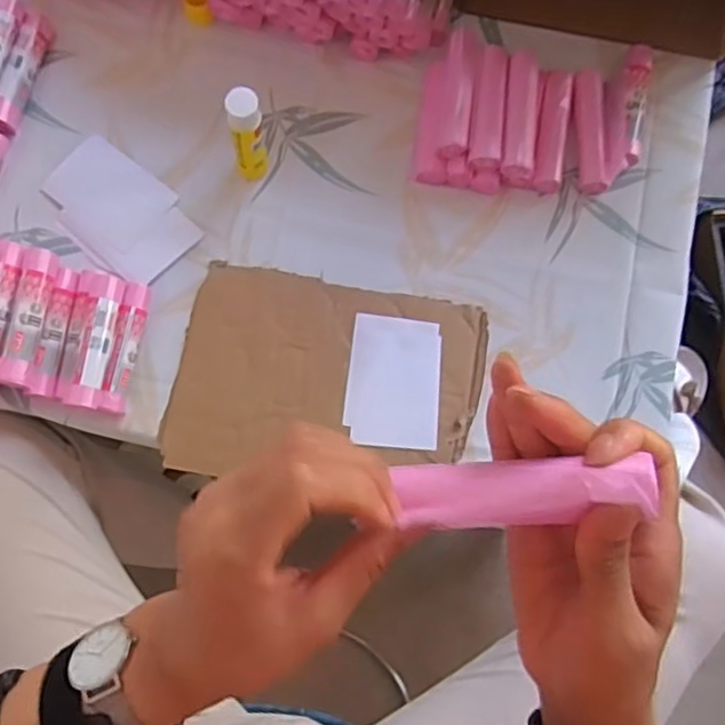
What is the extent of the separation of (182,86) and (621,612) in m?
0.648

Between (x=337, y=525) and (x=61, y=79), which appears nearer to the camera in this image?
(x=61, y=79)

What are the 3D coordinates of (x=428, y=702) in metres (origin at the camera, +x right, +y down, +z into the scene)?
(0.058, 0.301, 0.602)

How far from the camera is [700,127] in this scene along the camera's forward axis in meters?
0.748

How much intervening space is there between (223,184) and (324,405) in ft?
0.789

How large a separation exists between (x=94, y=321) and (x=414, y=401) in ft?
0.956

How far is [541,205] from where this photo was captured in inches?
28.11

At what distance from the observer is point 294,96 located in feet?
2.385

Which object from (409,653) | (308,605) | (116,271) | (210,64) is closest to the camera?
(308,605)

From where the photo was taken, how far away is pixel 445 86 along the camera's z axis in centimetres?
68.9

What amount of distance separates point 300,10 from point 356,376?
1.150 feet

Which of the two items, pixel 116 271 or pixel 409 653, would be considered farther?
pixel 409 653

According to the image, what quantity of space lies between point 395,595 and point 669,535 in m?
0.811

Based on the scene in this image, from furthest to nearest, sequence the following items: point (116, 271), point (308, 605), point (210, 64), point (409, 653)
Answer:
point (409, 653) > point (210, 64) > point (116, 271) > point (308, 605)

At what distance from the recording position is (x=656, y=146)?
28.81 inches

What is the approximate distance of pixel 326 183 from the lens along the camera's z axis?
710 mm

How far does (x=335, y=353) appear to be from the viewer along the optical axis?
0.657m

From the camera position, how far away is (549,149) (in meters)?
0.713

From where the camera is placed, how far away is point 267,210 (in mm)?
693

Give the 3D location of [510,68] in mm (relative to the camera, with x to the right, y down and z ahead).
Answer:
(144, -285, 704)

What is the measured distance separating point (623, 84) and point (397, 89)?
0.741 ft

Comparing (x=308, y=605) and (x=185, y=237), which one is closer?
(x=308, y=605)

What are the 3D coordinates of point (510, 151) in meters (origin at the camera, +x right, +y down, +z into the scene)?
(0.139, -0.198, 0.677)
